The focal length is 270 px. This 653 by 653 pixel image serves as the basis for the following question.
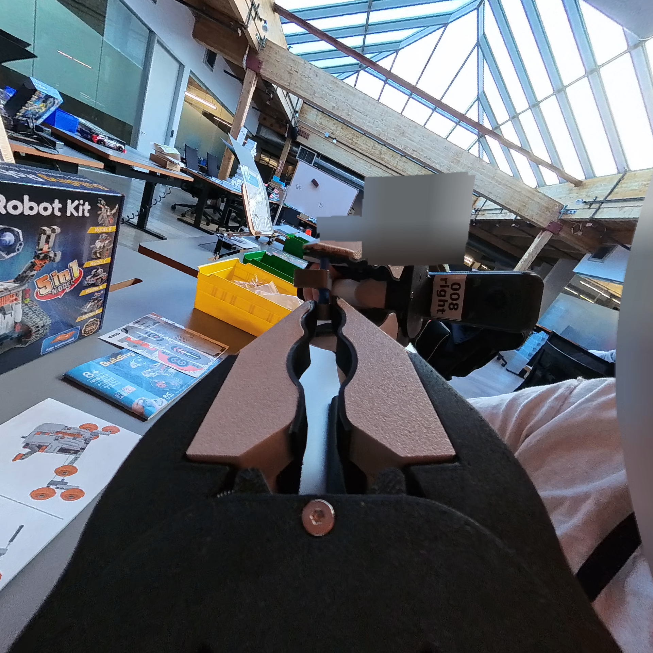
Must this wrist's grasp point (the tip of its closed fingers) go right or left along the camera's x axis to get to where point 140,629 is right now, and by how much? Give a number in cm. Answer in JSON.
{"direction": "left", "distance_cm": 2.6}

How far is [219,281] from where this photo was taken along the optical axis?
606 mm

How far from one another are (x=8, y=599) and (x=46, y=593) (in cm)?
2.0

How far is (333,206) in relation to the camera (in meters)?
3.838

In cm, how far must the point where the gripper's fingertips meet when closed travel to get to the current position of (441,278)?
14.1

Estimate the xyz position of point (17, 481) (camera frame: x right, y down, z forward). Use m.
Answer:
(-0.275, 0.138, 0.244)

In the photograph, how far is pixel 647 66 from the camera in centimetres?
374.4

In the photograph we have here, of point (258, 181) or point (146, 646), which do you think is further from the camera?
point (258, 181)

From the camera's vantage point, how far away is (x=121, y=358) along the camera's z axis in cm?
41.5

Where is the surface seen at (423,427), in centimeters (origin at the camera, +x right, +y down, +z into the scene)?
(2.5, 2.6, 7.0)

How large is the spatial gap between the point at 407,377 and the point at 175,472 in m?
0.066

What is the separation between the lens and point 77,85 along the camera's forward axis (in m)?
3.847

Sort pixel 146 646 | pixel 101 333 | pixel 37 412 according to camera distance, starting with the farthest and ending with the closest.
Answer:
1. pixel 101 333
2. pixel 37 412
3. pixel 146 646

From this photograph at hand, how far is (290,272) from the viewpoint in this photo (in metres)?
1.101

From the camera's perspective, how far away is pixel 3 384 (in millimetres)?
312

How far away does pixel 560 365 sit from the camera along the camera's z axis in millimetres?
1516

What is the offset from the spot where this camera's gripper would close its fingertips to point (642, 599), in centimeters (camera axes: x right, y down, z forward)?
(22.5, 20.8, 4.2)

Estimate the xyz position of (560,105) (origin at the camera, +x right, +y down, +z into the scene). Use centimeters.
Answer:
(424.7, -401.3, 497.7)

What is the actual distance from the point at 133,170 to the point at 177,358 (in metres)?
2.602

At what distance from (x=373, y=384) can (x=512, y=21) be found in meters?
7.417

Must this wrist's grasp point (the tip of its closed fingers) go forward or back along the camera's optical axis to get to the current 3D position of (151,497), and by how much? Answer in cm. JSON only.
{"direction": "back", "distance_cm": 9.6}

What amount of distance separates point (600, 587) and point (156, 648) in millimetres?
330

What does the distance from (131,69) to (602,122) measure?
793.3cm

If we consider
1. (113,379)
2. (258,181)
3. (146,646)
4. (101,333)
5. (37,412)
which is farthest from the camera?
(258,181)

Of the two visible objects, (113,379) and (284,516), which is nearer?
(284,516)

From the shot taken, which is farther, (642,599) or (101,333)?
(101,333)

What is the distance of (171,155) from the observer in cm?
272.2
